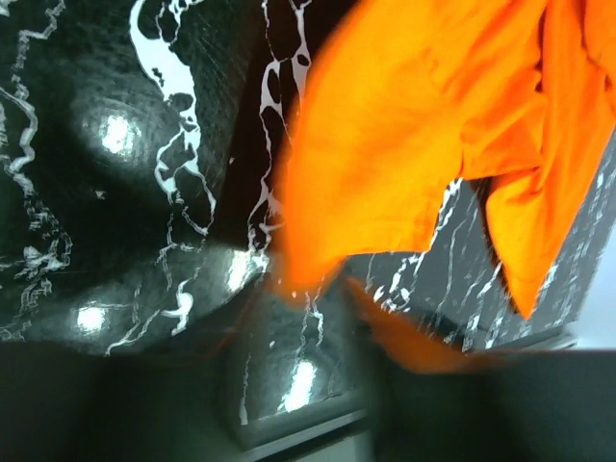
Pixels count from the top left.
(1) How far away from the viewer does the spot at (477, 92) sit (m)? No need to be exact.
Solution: 0.25 metres
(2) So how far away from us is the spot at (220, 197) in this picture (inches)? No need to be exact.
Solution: 7 inches
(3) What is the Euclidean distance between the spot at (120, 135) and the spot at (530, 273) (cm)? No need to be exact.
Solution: 45 centimetres
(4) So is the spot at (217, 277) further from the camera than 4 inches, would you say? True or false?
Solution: True
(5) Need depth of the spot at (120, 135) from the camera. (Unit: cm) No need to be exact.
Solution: 13 centimetres
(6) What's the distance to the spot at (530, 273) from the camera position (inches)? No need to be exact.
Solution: 17 inches
